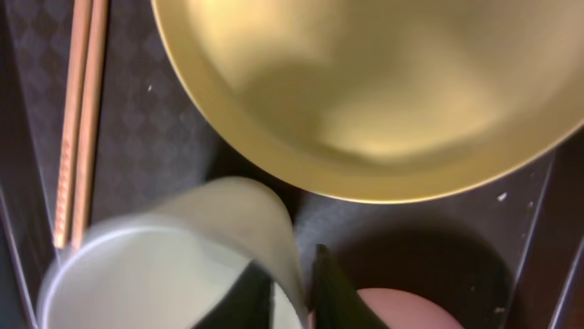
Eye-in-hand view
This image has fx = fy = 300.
**Question:** How far is the surface at (15, 291) from me, looking through this camera?
1) 209 mm 2) 337 mm
**Answer:** 1) 209 mm

**Question:** How far is the surface at (488, 143) from me, looking through this camera?
1) 127 mm 2) 200 mm 3) 314 mm
**Answer:** 1) 127 mm

**Question:** How far is the surface at (249, 101) from me, looking through this camera?
1) 34 mm 2) 70 mm 3) 143 mm 4) 293 mm
**Answer:** 3) 143 mm

**Question:** How far is the surface at (175, 94) from me, looking through this camera?
1) 75 mm 2) 37 mm 3) 151 mm 4) 302 mm
**Answer:** 3) 151 mm

